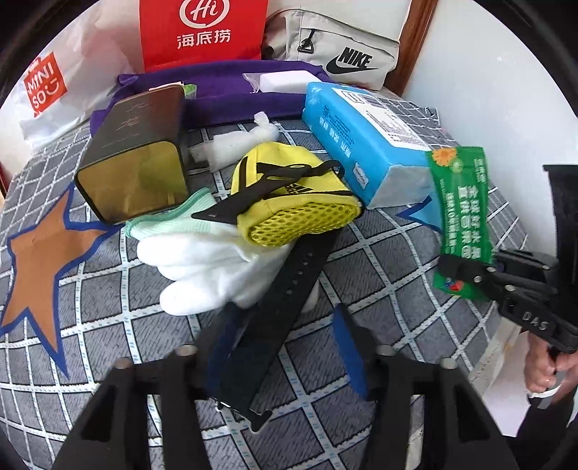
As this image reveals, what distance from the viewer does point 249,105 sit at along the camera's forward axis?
0.21 metres

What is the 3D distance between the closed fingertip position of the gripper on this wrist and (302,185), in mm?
81

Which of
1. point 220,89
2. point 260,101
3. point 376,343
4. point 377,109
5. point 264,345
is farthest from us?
point 220,89

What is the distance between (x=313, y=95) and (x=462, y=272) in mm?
225

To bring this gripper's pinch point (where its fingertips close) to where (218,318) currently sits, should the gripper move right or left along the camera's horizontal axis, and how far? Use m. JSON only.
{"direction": "left", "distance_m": 0.031}

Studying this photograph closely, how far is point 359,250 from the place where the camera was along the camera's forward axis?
158mm

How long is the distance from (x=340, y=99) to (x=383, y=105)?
0.07 metres

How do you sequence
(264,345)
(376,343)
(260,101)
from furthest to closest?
(260,101) > (264,345) > (376,343)

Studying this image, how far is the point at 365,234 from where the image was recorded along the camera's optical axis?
166 mm

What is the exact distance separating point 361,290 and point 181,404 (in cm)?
12.6

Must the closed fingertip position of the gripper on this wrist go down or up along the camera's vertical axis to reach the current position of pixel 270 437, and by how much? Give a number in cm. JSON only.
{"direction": "down", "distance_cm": 6.7}

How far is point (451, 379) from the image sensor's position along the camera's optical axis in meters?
0.05

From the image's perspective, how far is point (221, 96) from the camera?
19.1cm

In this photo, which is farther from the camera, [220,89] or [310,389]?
[220,89]

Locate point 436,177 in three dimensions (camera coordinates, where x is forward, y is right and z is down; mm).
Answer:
(143, 123, -60)

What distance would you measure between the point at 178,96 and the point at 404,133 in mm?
210

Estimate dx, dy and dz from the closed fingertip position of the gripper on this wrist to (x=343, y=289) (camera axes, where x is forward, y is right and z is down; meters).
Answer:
(0.010, 0.039, -0.010)

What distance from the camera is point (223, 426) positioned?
90 millimetres

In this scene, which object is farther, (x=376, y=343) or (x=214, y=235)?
(x=214, y=235)

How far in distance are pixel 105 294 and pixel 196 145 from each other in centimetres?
16.3

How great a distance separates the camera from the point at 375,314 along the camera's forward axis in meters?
0.14

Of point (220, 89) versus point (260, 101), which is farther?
point (220, 89)

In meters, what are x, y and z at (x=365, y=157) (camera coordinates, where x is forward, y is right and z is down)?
(0.159, 0.064, -0.075)

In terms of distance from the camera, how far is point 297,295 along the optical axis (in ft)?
0.38

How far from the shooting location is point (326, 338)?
125 mm

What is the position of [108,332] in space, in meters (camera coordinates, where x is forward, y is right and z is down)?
(0.099, -0.110, 0.050)

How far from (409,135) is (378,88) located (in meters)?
0.42
